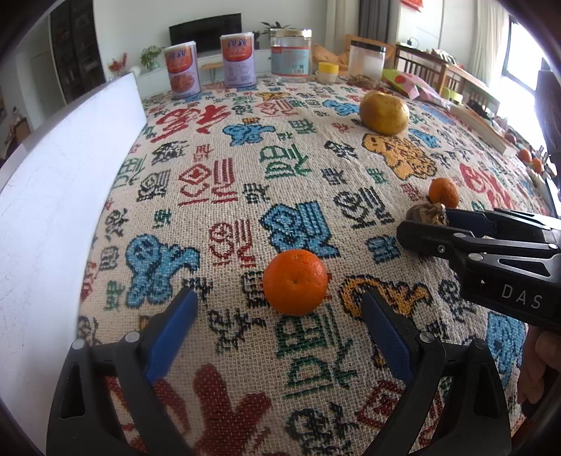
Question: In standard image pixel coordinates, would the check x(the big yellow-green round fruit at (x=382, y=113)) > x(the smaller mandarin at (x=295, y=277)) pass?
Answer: Yes.

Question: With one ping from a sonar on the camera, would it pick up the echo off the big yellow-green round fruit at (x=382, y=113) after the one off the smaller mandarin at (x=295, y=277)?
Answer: Yes.

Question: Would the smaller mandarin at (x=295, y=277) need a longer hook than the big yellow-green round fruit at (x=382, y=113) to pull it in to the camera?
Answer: No.

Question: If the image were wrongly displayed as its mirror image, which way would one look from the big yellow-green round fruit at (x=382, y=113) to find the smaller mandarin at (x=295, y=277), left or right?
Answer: Right.

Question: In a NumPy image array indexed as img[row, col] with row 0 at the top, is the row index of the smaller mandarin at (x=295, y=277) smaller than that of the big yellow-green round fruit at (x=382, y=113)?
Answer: No.

